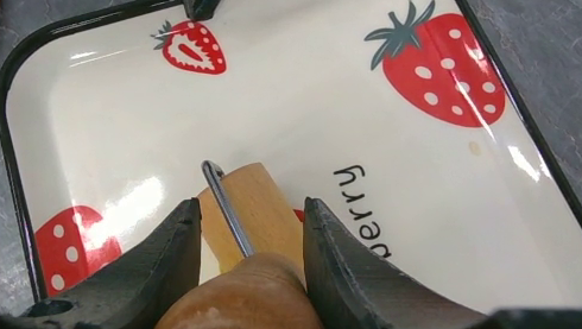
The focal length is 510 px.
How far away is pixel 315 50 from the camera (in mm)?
296

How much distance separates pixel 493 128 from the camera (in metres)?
0.291

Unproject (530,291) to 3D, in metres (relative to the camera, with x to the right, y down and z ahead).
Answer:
(0.121, 0.064, 0.270)

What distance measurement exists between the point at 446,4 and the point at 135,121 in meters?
0.192

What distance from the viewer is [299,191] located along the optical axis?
0.270 metres

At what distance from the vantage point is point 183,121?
0.273 meters

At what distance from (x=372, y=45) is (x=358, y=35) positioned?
0.011 metres

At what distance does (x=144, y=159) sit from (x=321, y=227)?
170mm

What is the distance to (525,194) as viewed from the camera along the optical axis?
0.283 meters

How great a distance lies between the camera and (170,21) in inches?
11.26

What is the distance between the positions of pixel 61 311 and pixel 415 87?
0.841 ft

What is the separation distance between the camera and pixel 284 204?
23.3 cm

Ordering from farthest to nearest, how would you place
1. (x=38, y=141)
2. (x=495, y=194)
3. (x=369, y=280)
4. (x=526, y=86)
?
(x=526, y=86), (x=495, y=194), (x=38, y=141), (x=369, y=280)

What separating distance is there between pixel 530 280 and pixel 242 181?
158 mm

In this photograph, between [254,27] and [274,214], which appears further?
[254,27]

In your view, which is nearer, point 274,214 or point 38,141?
point 274,214

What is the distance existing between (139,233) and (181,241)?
0.505ft

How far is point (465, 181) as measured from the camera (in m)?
0.283

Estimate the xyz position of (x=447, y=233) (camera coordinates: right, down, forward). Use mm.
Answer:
(81, 36, 273)

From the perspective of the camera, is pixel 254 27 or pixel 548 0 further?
pixel 548 0

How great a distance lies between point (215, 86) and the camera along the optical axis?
0.925 feet

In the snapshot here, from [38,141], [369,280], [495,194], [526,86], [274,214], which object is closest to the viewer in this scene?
[369,280]

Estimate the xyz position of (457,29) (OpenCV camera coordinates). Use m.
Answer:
(0.097, -0.079, 0.303)
